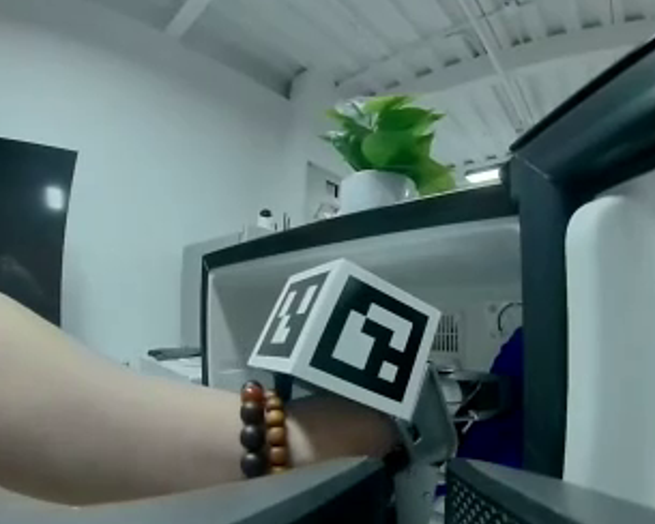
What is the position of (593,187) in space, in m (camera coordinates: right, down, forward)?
(0.079, -0.026, 0.077)

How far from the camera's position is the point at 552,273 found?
3.52 inches

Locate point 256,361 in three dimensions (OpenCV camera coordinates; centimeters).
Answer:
(-4.3, 5.8, 19.1)

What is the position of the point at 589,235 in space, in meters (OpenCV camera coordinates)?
(0.068, -0.009, 0.068)

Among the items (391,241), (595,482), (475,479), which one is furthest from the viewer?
(391,241)

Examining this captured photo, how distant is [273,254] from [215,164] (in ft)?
6.415

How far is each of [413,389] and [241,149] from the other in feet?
7.470

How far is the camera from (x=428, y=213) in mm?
195

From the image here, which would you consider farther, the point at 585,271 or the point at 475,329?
the point at 475,329

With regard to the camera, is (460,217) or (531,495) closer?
(531,495)

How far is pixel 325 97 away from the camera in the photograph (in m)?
2.513

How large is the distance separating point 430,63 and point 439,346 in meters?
2.483

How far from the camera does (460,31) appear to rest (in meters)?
1.813

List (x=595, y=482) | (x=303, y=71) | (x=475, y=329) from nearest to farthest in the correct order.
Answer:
(x=595, y=482) → (x=475, y=329) → (x=303, y=71)

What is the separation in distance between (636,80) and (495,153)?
3.897 metres

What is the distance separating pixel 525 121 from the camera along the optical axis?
2551mm

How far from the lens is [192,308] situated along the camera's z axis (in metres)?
1.705

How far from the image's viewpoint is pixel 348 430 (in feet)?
0.515

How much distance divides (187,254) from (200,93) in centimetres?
103.4

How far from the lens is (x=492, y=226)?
0.542ft

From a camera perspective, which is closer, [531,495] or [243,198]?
[531,495]

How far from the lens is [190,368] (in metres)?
0.799

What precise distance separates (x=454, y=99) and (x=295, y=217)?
170.8 centimetres
